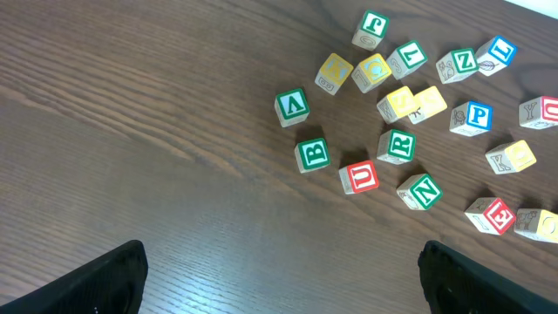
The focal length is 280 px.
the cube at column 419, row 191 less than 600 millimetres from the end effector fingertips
yes
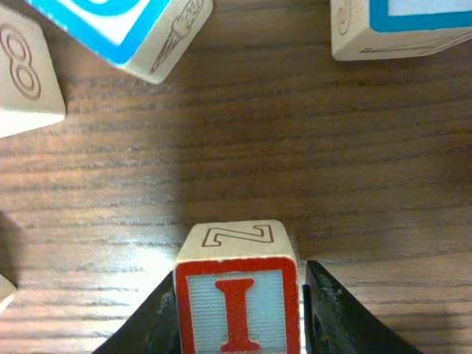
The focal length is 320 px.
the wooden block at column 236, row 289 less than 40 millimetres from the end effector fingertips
yes
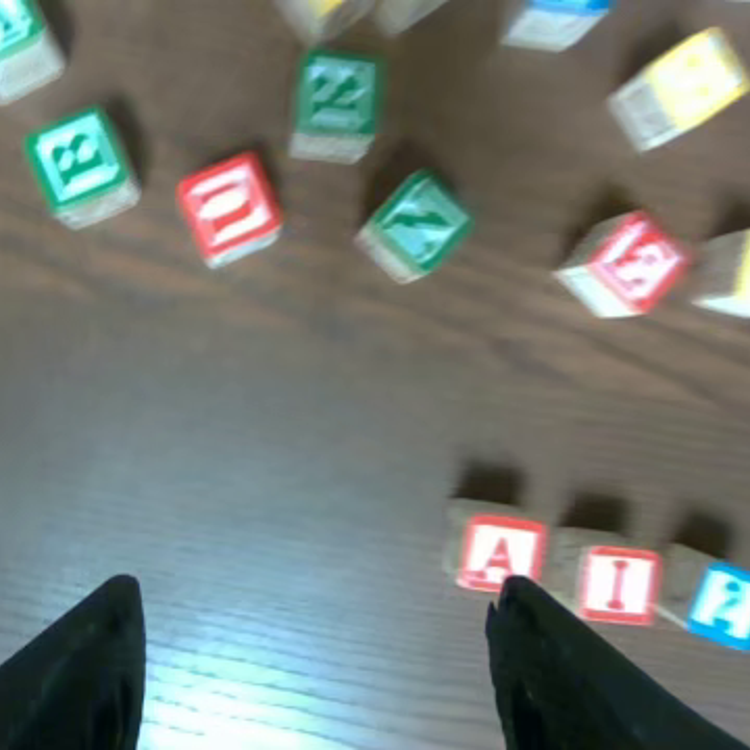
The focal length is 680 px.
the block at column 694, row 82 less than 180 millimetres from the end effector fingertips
no
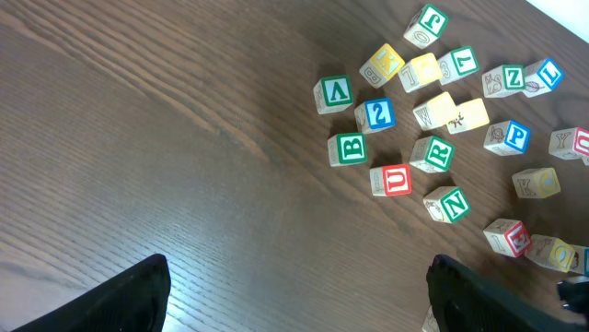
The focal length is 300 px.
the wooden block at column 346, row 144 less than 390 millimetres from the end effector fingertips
yes
